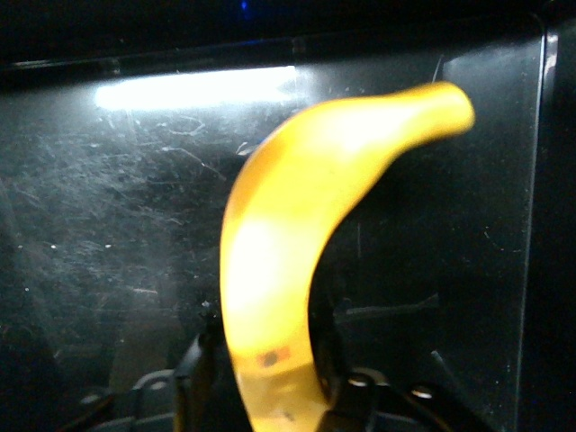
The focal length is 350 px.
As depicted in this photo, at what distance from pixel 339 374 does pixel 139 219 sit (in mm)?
101

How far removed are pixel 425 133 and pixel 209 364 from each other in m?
0.134

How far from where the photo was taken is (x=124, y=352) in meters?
0.163

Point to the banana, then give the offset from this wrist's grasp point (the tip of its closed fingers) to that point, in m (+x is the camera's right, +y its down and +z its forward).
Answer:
(279, 279), offset (0.007, -0.042, -0.046)

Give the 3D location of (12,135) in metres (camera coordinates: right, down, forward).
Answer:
(-0.110, -0.033, 0.136)

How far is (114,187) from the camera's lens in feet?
0.470

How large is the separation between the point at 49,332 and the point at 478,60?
21.8 cm

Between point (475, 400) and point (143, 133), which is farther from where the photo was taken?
point (475, 400)

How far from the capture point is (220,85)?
0.440 feet

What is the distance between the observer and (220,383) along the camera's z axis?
170mm

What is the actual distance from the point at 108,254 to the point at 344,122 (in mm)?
113

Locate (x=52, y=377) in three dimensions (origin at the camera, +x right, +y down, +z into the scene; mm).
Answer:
(-114, 75, 165)

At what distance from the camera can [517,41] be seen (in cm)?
13.4

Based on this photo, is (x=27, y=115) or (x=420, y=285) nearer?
(x=27, y=115)

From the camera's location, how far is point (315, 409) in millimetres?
122

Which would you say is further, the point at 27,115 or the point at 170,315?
the point at 170,315

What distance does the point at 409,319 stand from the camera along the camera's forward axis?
16.5 centimetres

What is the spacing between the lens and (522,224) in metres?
0.155
